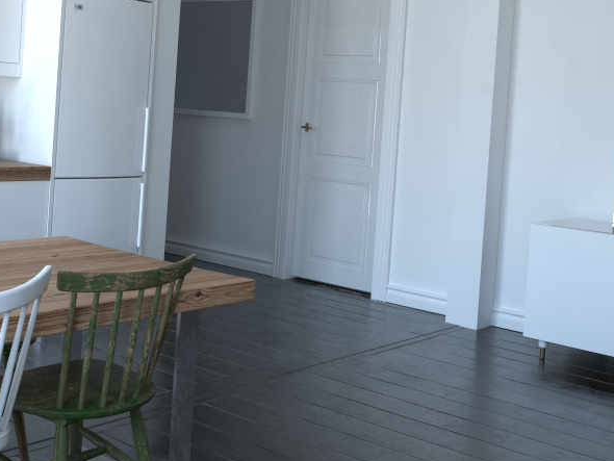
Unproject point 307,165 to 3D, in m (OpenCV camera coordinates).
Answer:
(0.00, -0.47, 6.72)

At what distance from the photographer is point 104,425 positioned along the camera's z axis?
3684mm

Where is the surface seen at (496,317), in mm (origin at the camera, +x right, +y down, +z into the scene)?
(1172, 535, 5692)

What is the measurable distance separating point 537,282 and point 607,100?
1.16 metres

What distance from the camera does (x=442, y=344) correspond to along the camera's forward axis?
5195mm

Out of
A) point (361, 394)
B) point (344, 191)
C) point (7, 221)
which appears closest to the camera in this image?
point (361, 394)

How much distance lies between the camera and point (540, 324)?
491 cm

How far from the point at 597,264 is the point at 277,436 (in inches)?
78.5

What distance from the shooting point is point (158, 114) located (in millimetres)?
5392

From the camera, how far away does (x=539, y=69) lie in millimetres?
5401

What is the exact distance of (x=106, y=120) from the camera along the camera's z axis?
16.4 ft

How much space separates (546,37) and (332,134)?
1797 mm

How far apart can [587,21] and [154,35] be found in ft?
8.24

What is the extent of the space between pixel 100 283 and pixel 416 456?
1623mm

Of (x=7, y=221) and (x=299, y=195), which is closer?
(x=7, y=221)

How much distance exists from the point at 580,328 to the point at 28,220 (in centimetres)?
289

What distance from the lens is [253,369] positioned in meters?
4.52

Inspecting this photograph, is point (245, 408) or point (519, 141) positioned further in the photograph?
point (519, 141)

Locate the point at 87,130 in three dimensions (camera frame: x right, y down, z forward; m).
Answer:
(-1.17, -0.54, 4.93)

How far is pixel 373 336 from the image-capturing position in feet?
17.4

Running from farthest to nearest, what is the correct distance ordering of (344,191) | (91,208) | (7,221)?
(344,191), (91,208), (7,221)

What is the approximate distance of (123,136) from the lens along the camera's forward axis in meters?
5.11

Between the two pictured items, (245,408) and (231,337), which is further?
(231,337)
